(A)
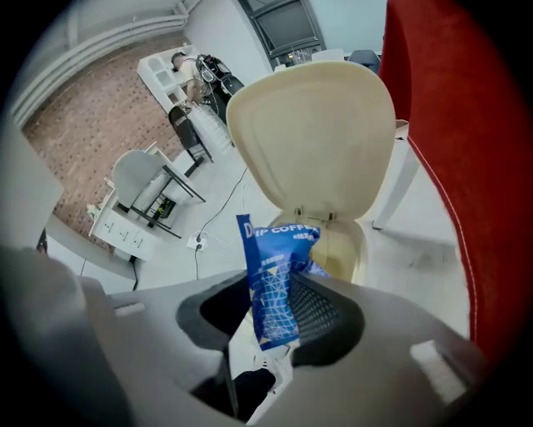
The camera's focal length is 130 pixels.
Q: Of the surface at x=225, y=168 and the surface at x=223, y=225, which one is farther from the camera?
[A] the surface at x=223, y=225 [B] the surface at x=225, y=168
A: B
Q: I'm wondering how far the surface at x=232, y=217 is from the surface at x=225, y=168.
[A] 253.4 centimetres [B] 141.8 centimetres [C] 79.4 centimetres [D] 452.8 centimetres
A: C
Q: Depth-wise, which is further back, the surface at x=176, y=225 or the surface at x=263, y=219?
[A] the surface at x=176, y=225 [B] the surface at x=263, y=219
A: A
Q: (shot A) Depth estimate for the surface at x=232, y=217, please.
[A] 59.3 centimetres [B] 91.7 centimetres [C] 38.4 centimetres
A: B
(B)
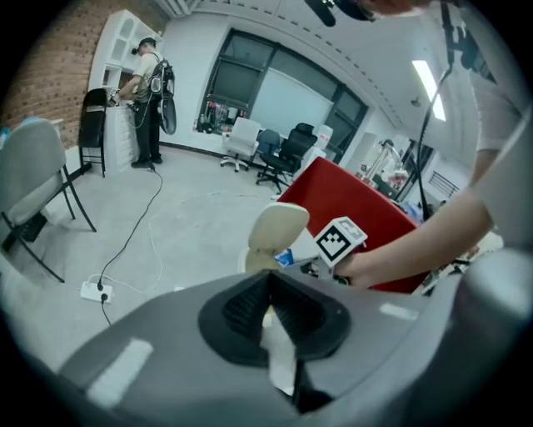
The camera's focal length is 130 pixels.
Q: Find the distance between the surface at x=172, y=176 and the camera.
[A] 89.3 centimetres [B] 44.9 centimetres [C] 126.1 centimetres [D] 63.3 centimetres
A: C
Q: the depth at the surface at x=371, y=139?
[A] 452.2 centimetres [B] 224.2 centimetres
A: B
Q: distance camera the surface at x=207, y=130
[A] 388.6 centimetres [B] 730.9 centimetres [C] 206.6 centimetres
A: C
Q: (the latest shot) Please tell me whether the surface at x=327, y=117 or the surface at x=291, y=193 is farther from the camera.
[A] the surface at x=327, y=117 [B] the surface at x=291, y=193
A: A
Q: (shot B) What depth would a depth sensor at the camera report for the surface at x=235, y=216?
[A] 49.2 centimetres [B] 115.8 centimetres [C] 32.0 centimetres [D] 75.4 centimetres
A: B
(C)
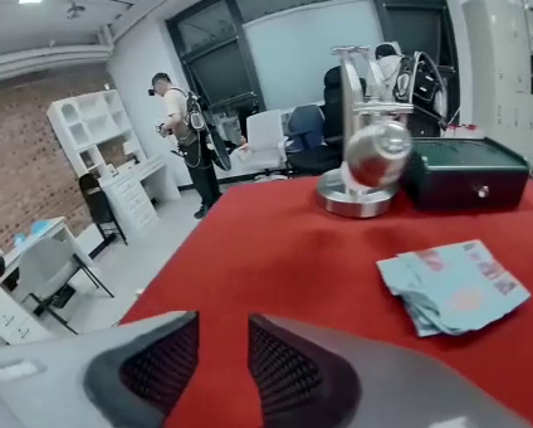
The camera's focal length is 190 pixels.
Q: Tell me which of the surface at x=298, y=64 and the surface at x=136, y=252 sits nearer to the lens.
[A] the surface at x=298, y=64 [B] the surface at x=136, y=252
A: B
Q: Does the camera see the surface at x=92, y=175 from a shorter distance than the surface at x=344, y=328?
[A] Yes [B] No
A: B
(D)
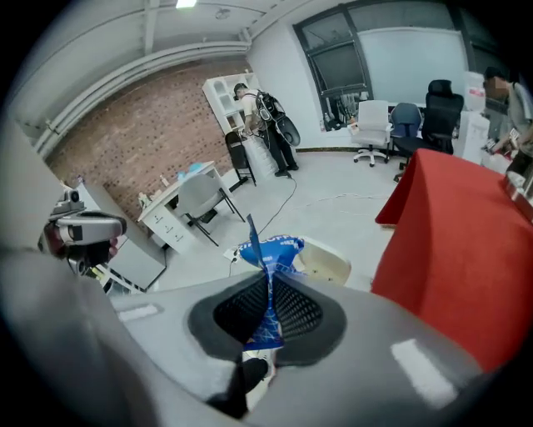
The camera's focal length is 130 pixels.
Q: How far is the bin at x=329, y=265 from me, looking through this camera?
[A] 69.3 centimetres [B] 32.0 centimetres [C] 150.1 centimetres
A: B
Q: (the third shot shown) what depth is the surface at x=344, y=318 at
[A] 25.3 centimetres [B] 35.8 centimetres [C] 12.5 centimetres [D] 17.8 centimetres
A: D
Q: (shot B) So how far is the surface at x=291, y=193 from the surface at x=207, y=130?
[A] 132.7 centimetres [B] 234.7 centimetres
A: B
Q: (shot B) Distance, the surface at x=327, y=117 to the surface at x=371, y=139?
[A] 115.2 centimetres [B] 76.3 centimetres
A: A
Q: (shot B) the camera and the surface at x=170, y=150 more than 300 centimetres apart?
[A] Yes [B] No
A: B
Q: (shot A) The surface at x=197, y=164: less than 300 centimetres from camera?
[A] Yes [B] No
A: A
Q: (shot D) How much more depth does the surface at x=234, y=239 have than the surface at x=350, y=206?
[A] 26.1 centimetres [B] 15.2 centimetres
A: A
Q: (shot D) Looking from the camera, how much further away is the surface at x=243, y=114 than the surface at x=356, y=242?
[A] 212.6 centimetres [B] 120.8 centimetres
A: B
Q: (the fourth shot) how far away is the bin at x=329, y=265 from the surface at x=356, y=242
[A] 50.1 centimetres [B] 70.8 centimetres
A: B
